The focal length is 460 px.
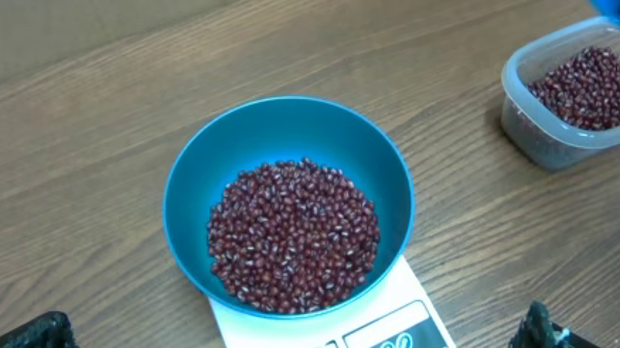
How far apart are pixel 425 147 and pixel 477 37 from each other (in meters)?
0.179

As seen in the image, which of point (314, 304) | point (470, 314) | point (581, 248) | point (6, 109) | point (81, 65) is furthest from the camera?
point (81, 65)

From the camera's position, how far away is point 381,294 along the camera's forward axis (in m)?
0.354

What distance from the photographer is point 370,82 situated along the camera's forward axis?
0.502 metres

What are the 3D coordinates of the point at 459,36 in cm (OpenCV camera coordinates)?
(17.5, -16.2, 54.2)

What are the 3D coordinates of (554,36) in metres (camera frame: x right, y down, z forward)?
(0.228, -0.129, 0.431)

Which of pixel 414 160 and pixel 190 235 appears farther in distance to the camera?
pixel 414 160

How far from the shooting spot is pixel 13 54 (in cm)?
49.9

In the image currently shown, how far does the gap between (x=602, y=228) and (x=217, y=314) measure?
13.34 inches

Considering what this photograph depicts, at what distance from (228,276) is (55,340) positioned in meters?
0.246

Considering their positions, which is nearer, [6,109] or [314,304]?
[314,304]

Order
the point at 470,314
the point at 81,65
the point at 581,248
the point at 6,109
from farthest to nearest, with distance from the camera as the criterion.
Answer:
the point at 81,65
the point at 6,109
the point at 581,248
the point at 470,314

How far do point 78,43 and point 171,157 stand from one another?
20.3 centimetres

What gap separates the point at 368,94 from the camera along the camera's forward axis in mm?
493

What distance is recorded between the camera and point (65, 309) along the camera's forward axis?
37.0 centimetres

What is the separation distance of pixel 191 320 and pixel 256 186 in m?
0.120

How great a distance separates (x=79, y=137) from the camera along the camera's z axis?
0.465 metres

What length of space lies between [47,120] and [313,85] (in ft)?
0.935

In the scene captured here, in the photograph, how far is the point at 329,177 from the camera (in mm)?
376

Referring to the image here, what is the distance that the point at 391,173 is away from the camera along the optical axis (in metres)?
0.336

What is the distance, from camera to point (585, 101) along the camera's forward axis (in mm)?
443

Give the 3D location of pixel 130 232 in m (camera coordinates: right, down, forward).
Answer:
(-0.160, 0.053, 0.407)
